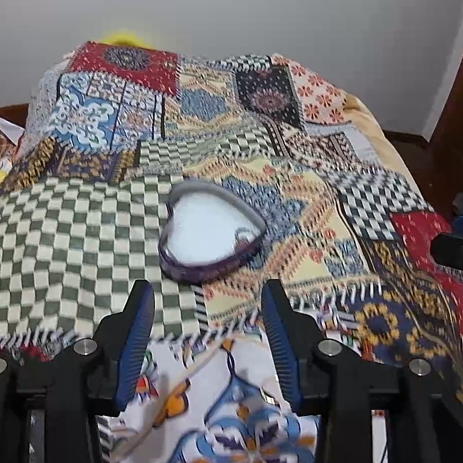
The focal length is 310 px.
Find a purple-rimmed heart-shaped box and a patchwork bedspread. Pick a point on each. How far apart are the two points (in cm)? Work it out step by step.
Purple-rimmed heart-shaped box: pixel (212, 234), depth ≈ 28.3 cm
Patchwork bedspread: pixel (209, 455), depth ≈ 13.5 cm
Difference in the image plane ≈ 11.7 cm
Depth difference = 28.3 − 13.5 = 14.8 cm
Distance = √(difference in the image plane² + depth difference²) = √(11.7² + 14.8²) = 18.9 cm
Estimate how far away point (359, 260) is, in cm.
27.6
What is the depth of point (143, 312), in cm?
10.1
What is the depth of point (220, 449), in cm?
13.9
